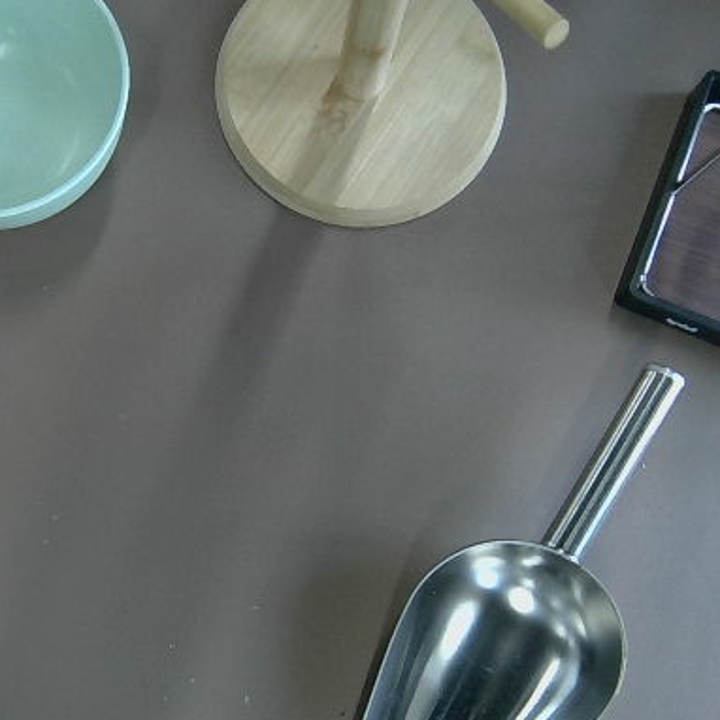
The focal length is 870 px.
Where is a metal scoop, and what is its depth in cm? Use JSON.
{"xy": [504, 662], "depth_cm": 38.8}
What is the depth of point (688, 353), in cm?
43.8
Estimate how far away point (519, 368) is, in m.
0.436
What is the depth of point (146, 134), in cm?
45.0
